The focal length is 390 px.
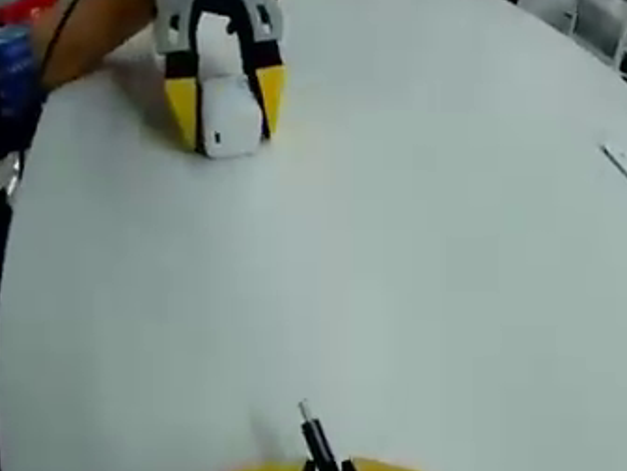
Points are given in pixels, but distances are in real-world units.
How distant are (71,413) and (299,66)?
342 mm

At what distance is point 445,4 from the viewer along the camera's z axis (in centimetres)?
71.9

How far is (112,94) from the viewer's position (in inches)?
11.84

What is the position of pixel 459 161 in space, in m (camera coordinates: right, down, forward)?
(0.112, -0.060, 0.288)

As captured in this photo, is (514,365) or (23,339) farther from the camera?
(514,365)

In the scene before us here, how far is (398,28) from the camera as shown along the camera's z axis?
50.5 cm

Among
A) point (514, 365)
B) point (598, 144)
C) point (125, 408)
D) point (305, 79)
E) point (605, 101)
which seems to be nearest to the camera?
point (125, 408)

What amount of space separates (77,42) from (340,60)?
0.262 m

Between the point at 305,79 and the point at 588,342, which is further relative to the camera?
the point at 305,79

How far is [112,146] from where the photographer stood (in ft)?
0.821

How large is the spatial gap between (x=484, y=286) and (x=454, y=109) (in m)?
0.211

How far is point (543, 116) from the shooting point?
0.395 m

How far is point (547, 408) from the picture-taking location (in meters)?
0.161

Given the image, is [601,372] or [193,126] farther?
[193,126]

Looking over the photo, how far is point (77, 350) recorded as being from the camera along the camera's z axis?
153 mm

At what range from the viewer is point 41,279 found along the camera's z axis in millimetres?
174

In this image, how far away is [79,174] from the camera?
0.752 ft

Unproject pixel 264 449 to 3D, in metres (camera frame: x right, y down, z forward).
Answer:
(-0.020, 0.084, 0.138)

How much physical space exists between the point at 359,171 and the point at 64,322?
0.199m

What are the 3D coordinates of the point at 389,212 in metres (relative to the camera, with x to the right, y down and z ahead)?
(0.046, -0.015, 0.237)

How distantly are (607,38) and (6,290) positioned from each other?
2.858 meters

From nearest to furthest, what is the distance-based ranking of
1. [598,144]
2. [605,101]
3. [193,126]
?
[193,126] < [598,144] < [605,101]
